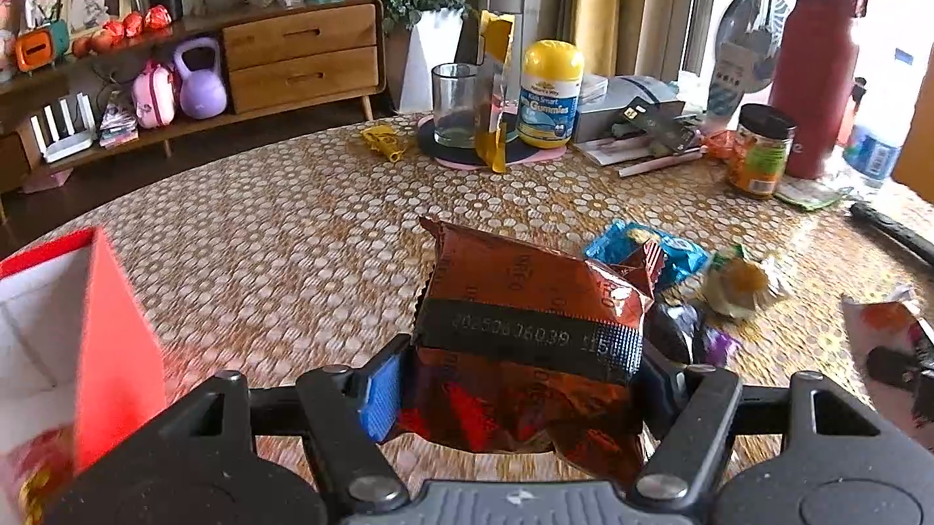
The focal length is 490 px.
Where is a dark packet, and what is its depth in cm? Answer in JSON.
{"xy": [529, 338], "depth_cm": 11.5}
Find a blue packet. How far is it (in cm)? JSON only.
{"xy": [678, 258], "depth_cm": 32.7}
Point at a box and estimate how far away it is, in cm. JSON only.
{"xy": [595, 120], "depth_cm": 52.5}
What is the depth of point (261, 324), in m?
0.294
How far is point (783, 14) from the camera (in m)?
1.720
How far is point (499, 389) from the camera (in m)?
0.113
